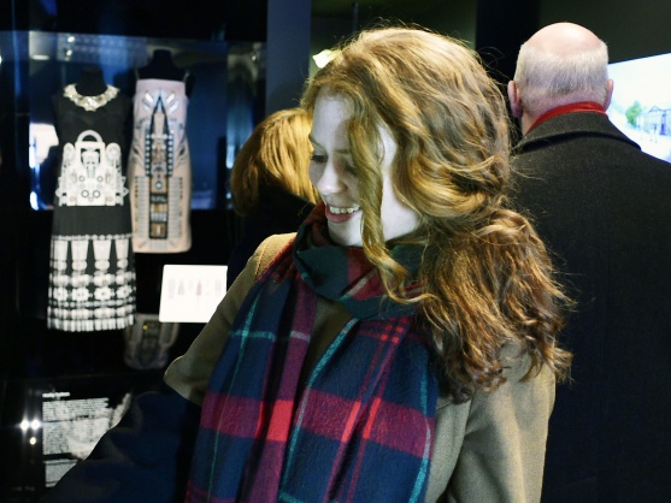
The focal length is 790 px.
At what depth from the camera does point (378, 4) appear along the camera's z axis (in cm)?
380

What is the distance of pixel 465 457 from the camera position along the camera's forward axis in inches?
40.0

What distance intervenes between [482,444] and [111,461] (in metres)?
0.56

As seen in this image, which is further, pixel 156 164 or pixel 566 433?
pixel 156 164

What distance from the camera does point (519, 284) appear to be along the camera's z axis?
3.39 ft

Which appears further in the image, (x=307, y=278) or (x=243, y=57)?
(x=243, y=57)

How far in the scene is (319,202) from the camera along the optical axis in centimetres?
122

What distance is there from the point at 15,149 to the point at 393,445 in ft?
9.06

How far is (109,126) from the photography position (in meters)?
3.44

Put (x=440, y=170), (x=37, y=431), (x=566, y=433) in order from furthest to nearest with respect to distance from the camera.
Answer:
(x=37, y=431), (x=566, y=433), (x=440, y=170)

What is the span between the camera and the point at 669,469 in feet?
5.86

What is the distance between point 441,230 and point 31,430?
283 centimetres

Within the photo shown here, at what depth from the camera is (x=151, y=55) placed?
11.6ft

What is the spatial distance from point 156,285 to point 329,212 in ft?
8.79

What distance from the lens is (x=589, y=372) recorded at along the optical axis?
171 cm

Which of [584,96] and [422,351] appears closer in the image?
[422,351]

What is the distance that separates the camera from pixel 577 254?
1.72 m

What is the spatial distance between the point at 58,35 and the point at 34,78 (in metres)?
0.21

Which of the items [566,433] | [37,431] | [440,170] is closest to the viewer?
[440,170]

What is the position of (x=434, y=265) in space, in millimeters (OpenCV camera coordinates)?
(125, 19, 1048)

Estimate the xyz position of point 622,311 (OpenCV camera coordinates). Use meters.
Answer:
(0.59, 0.13, 1.72)

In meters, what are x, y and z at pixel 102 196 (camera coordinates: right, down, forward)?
(-1.02, -0.24, 3.40)

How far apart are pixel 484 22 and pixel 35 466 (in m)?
2.74
